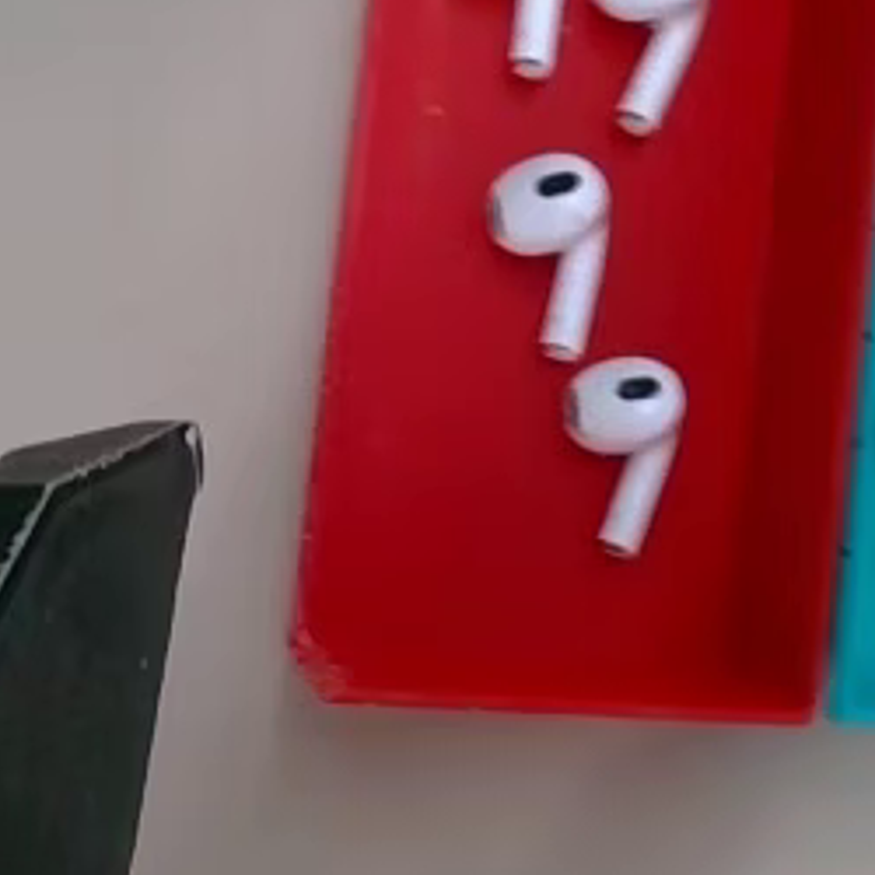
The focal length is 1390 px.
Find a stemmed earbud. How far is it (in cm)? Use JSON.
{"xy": [554, 197], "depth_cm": 20.9}
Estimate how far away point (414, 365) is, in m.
0.215
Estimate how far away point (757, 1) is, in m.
0.230
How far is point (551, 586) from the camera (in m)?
0.221
